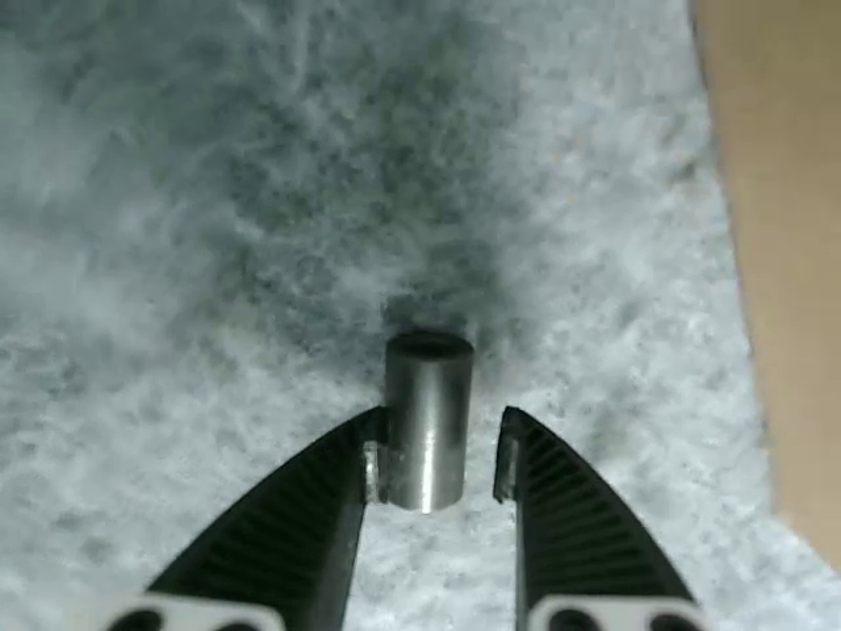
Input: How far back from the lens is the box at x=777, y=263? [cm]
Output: 11.7
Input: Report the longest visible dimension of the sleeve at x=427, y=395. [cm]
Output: 3.6
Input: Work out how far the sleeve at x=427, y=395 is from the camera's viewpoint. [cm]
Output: 11.3
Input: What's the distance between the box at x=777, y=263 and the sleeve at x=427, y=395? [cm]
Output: 7.3
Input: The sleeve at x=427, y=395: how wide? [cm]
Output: 1.6
